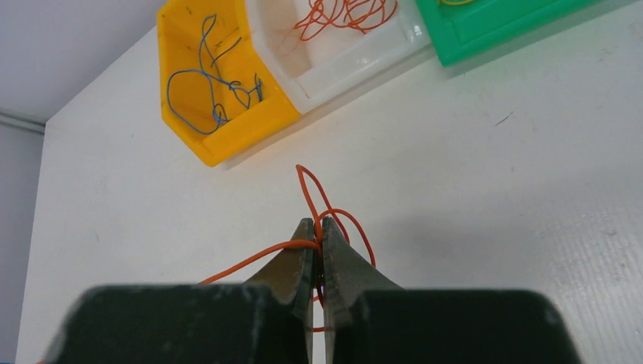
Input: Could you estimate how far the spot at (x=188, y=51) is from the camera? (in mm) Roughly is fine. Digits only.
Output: 365
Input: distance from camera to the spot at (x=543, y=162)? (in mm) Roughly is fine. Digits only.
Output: 210
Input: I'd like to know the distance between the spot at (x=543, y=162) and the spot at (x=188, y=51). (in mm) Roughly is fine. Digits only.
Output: 358
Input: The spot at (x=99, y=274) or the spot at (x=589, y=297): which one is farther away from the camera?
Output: spot at (x=99, y=274)
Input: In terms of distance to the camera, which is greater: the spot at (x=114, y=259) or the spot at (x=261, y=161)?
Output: spot at (x=114, y=259)
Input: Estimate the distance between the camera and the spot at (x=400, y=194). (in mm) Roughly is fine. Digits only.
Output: 257
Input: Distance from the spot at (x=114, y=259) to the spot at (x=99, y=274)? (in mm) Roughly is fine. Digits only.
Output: 39
